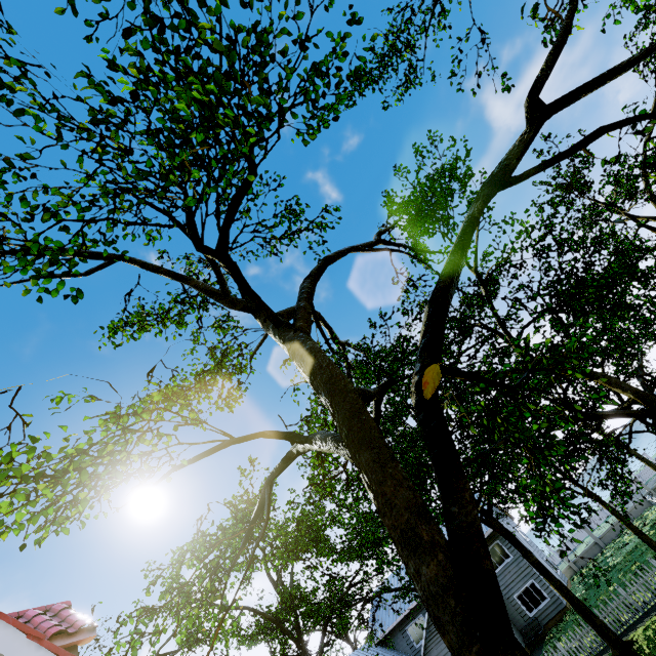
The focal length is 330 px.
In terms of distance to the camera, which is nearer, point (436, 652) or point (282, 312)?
point (282, 312)

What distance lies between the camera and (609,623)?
16266 mm

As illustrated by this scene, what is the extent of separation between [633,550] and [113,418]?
34.0 meters

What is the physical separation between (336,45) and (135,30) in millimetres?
2639

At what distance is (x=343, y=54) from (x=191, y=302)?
5469mm

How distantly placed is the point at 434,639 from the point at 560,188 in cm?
3236

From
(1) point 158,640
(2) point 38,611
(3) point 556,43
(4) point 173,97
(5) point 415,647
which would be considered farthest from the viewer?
(5) point 415,647

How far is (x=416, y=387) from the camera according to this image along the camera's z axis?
2.93 metres

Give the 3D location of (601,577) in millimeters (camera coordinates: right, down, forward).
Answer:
(19974, 18251, 23984)

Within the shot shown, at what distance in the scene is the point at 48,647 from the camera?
2.42m

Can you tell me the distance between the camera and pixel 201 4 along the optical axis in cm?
212

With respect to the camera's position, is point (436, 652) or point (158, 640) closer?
point (158, 640)

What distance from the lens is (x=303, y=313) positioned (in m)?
4.41

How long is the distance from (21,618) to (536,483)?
10.8 meters

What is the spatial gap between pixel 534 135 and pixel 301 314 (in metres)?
3.20

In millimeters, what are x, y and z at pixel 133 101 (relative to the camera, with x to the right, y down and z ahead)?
(-1627, -1894, 2748)

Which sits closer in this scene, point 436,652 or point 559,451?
point 559,451

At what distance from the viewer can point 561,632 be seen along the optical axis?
20.6 metres

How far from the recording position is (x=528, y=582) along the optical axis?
24438mm

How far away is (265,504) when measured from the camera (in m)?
6.15

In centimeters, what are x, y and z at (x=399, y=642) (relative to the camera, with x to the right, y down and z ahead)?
(596, 2628, 2744)

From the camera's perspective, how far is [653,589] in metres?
14.9

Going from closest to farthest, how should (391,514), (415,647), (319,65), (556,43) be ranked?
(391,514) → (556,43) → (319,65) → (415,647)
